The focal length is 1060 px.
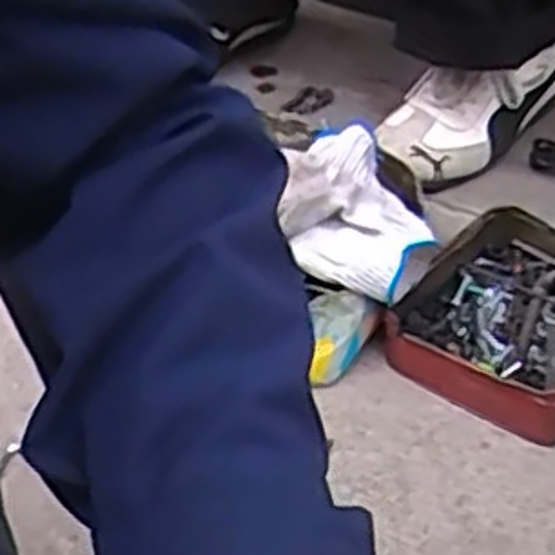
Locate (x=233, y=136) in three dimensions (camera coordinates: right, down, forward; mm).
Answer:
(-14, -46, 366)

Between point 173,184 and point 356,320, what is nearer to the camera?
point 173,184

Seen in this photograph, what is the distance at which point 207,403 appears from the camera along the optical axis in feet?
1.046

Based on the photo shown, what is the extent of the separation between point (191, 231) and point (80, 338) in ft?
0.157

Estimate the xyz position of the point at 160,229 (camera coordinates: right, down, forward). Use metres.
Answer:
(-0.036, -0.014, 0.341)

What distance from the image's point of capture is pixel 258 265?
1.160ft

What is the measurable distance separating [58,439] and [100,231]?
6.6 centimetres

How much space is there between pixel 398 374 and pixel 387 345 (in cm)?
2.6

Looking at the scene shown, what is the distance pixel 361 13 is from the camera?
46.38 inches

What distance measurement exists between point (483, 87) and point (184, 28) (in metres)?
0.605

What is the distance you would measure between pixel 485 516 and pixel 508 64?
1.328 ft

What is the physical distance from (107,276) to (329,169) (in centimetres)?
48.2

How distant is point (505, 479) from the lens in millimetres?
691

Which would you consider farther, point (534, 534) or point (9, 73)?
point (534, 534)

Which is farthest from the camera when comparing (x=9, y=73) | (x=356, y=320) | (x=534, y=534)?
(x=356, y=320)

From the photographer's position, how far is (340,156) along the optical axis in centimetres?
80.8

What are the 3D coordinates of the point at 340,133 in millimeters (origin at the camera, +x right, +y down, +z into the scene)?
(48, -108, 821)

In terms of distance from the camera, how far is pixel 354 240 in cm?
76.1

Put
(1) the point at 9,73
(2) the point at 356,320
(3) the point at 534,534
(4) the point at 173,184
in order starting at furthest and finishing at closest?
(2) the point at 356,320
(3) the point at 534,534
(4) the point at 173,184
(1) the point at 9,73

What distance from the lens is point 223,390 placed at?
32.3 centimetres

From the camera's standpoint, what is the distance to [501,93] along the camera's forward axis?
0.936 metres

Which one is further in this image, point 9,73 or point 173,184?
point 173,184

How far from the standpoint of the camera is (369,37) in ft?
3.713
